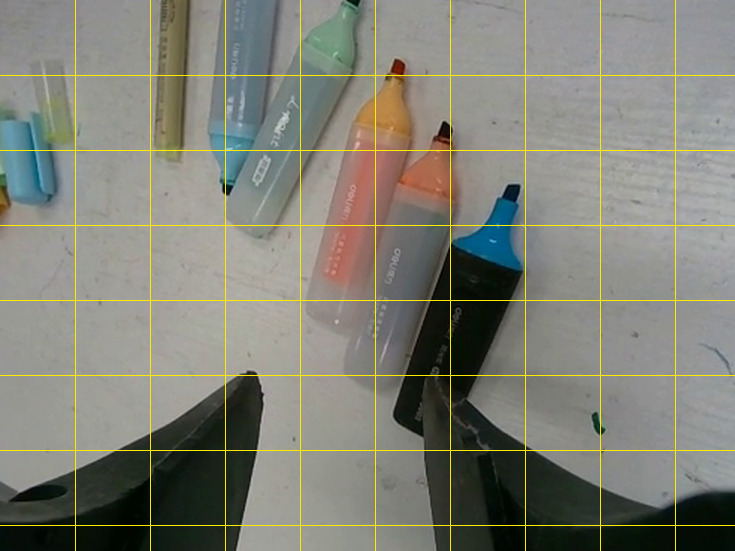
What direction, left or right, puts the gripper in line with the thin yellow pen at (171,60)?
Left
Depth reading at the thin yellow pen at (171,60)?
10.1 in
